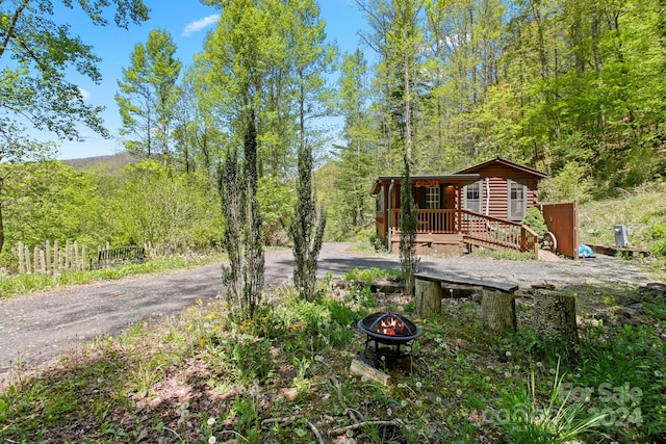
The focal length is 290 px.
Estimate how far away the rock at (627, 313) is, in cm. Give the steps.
Endpoints: (615, 311), (639, 314)
True span ≈ 32.2 cm
Apparent span = √((639 − 615)² + (314 − 311)²) = 24 px
Distance from the camera = focal length × true span / apparent span = 290 × 32.2 / 24 = 389.1 cm
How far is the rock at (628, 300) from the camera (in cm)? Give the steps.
Endpoints: (617, 300), (638, 301)
True span ≈ 33.1 cm
Apparent span = √((638 − 617)² + (301 − 300)²) = 21 px
Distance from the camera = focal length × true span / apparent span = 290 × 33.1 / 21 = 457.1 cm
